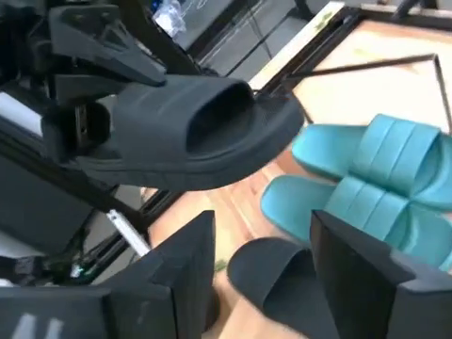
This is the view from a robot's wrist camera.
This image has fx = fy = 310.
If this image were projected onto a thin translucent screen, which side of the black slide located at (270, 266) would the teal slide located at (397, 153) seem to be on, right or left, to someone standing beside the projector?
Right

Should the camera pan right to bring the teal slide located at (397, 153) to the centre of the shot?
Yes

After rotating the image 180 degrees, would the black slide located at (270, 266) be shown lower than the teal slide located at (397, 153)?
No

